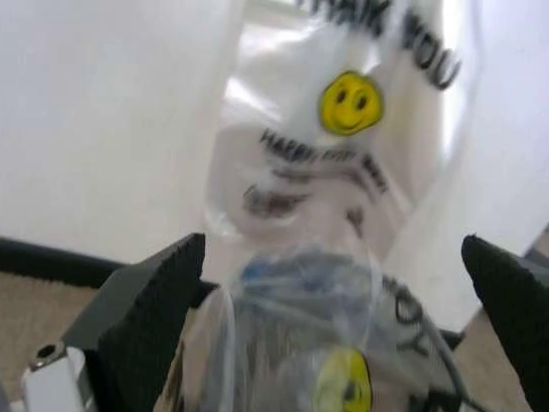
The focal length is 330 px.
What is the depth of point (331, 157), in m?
0.441
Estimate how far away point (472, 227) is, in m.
0.608
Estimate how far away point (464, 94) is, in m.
0.369
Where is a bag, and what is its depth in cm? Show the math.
Location: (346, 101)
Endpoints: (222, 105), (459, 132)
Apparent size = √((459 − 222)² + (132 − 105)²) = 239 px
Real size ≈ 27.5 cm
Depth = focal length × real size ÷ apparent size = 330 × 27.5 ÷ 239 = 38.0 cm
